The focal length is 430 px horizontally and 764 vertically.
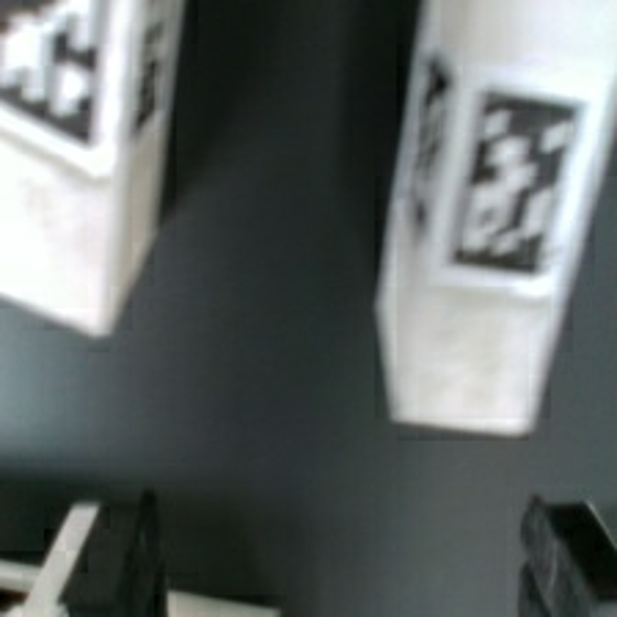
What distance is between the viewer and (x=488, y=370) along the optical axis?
0.09 meters

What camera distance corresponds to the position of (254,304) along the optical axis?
124 mm

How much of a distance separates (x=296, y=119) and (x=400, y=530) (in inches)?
3.41

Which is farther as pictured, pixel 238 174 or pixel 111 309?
pixel 238 174

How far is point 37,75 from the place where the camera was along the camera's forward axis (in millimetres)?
74

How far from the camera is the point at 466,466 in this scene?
5.61 inches

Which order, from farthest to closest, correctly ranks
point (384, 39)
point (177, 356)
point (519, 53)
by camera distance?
1. point (177, 356)
2. point (384, 39)
3. point (519, 53)

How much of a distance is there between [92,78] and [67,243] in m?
0.02

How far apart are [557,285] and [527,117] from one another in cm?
2.2

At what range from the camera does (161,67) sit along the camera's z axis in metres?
0.09

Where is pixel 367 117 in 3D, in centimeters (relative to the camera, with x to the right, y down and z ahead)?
(1.4, -2.7, 11.0)

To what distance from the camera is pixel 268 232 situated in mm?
118

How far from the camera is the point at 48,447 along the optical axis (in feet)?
0.44

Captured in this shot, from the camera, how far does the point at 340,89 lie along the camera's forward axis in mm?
108

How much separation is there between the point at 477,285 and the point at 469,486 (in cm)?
7.1

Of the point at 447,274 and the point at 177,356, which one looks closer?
the point at 447,274

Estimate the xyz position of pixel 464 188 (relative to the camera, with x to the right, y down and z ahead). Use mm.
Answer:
(28, -12, 81)

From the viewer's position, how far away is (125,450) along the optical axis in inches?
5.32

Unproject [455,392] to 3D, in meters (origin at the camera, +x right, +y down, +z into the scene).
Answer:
(0.031, 0.011, 0.094)

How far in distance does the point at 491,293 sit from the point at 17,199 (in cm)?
9.0

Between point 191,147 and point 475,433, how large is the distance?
0.323ft

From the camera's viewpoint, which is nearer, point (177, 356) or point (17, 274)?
point (17, 274)

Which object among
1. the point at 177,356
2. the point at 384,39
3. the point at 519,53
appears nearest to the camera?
the point at 519,53
